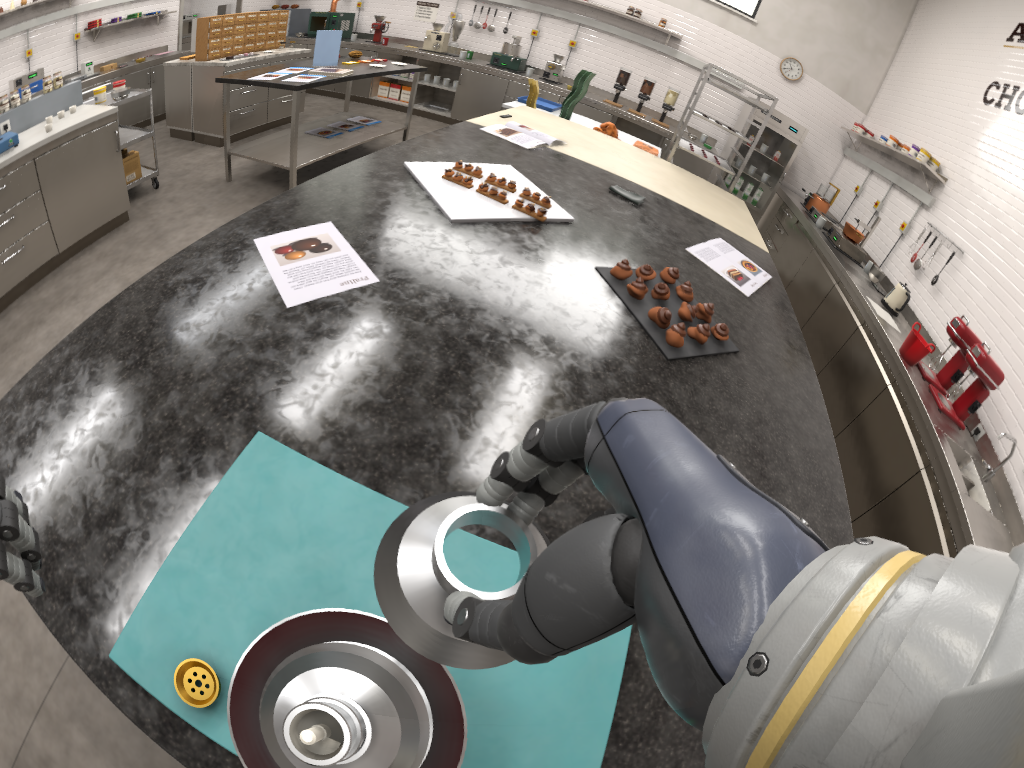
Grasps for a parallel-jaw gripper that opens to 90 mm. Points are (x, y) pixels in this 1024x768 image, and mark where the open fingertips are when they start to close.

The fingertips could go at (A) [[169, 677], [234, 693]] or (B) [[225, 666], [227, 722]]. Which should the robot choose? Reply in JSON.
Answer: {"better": "A", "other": "slips"}

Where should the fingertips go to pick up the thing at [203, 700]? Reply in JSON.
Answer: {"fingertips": [[201, 715], [202, 652]]}

